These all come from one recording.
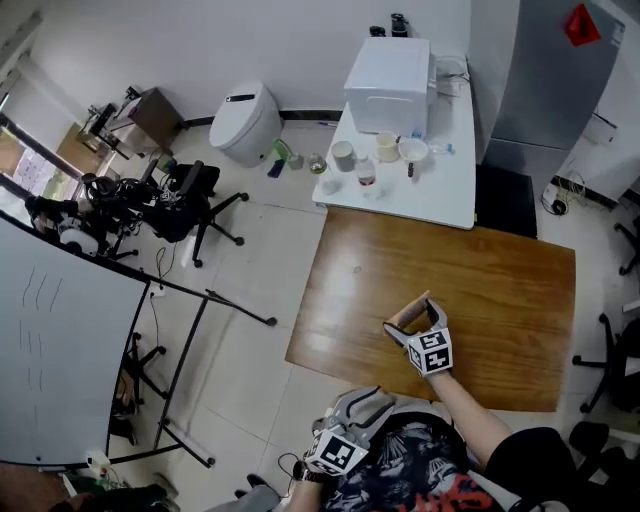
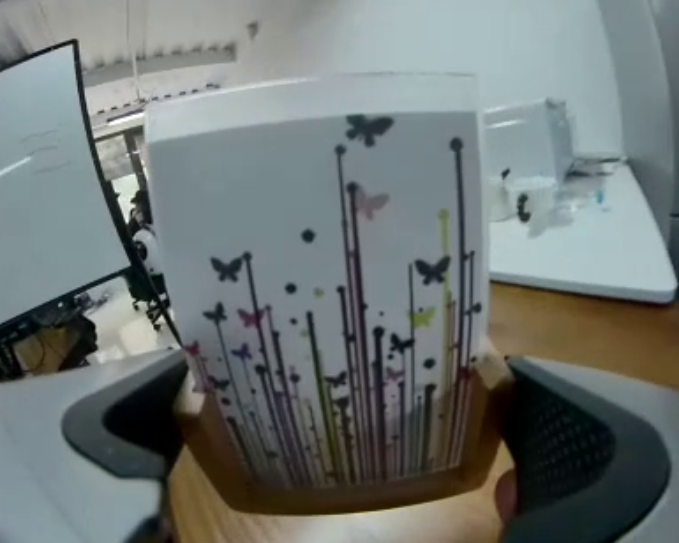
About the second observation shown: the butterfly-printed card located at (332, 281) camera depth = 3.3 inches
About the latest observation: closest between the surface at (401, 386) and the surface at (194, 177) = The surface at (194, 177)
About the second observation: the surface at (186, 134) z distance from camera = 2.7 inches
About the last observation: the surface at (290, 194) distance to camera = 2.9 inches
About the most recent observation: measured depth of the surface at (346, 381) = 3.7 inches
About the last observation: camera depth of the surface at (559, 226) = 17.4 inches
